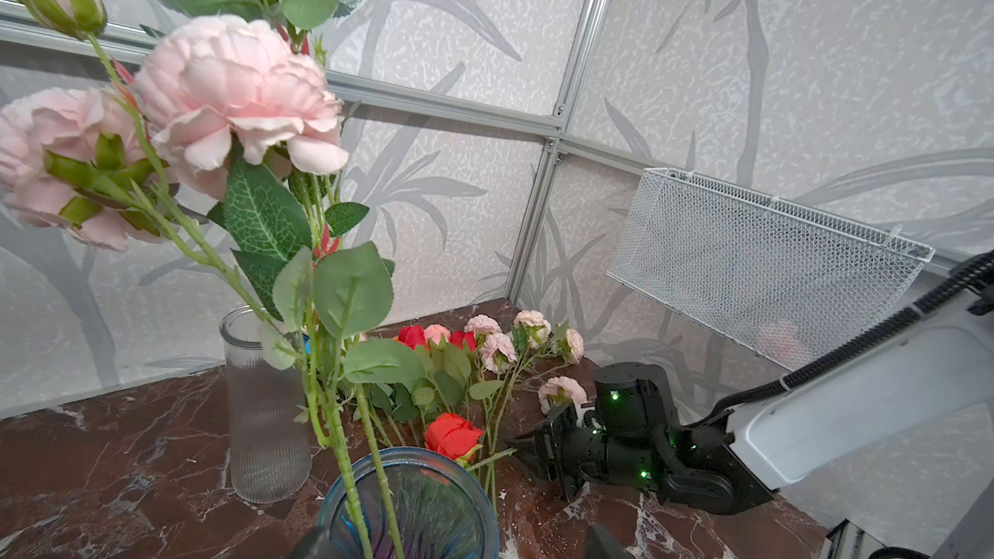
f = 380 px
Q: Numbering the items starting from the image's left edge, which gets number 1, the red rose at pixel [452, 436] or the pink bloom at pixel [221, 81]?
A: the pink bloom
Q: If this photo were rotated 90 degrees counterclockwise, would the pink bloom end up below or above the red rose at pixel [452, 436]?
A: below
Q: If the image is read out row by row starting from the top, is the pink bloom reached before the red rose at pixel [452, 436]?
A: yes
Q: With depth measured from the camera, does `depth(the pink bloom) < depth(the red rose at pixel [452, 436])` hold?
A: yes
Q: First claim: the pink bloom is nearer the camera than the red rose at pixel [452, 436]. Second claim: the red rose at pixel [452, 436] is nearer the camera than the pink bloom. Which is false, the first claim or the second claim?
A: the second claim
